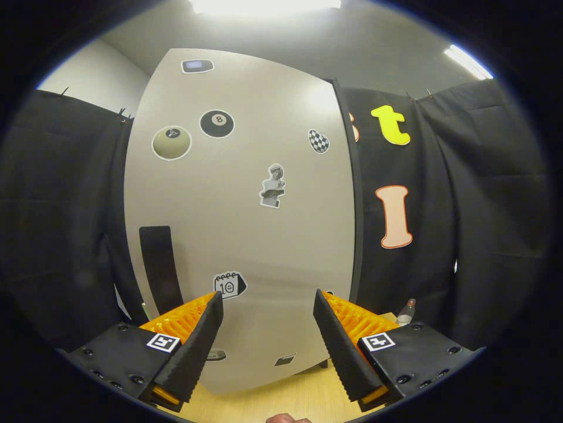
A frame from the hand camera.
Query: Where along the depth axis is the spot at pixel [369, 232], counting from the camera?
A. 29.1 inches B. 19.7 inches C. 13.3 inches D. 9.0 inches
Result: A. 29.1 inches
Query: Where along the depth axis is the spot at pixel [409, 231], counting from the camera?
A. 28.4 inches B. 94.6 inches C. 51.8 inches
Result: A. 28.4 inches
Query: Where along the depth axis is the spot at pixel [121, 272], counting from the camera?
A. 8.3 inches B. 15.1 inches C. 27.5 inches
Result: C. 27.5 inches
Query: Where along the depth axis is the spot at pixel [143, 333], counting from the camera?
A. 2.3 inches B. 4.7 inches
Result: A. 2.3 inches
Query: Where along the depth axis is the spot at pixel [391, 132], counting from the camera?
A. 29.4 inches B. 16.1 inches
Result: A. 29.4 inches
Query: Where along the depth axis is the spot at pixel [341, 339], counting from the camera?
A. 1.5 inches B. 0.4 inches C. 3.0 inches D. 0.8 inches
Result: C. 3.0 inches
